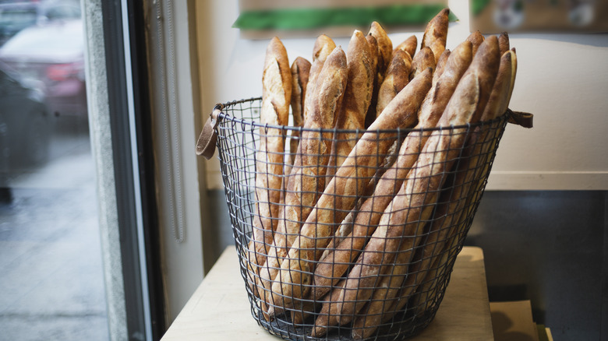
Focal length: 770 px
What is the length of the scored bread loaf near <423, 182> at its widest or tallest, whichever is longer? I'd guess 1.6 ft.
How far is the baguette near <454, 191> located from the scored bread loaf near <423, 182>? Around 0.2 ft, point to point.
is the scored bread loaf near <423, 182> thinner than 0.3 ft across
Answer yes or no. Yes.
